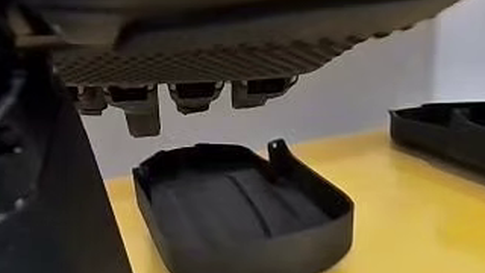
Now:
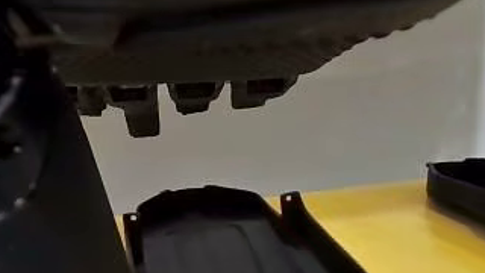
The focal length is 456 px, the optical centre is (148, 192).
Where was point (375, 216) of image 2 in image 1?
[346, 159]
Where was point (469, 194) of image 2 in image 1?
[425, 131]
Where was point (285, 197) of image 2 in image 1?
[272, 145]
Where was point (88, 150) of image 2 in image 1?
on the gripper
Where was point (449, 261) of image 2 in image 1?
[410, 189]
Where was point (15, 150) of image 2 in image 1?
on the gripper
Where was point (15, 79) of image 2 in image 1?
on the gripper
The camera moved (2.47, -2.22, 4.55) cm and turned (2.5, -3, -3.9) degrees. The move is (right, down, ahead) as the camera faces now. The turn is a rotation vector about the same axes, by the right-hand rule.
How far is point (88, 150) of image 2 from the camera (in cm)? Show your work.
In image 1: it moves with the camera, so can't triangulate
Estimated depth ≈ 6.6 cm
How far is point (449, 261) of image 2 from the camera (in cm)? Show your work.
In image 1: (410, 189)
Lens distortion: small
With the camera's turn undone = (410, 189) rotated by (-2.5, 3, 3.9) degrees = (442, 228)
Disparity in y = 228 - 261 = -33 px
Pixels from centre = 228 - 192 = 36 px
Depth = (focal length × move down - pixels from centre × move ahead) / disparity = (456 × (-2.22) - 36 × 4.55) / (-33) = (-1012.32 - 163.8) / (-33) = -1176.12 / (-33) = 35.6 cm
